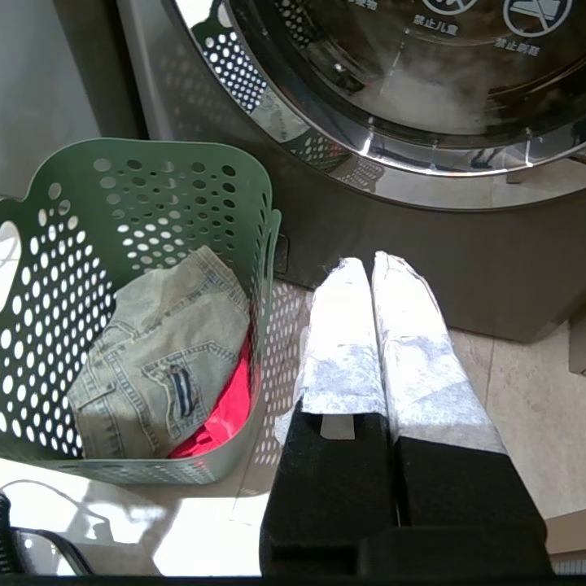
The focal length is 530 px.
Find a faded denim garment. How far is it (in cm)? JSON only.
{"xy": [145, 391], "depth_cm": 64.1}
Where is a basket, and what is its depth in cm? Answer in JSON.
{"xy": [133, 200], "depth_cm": 71.1}
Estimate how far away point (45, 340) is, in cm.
61.5
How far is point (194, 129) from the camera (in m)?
0.66
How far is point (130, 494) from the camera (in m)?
0.72
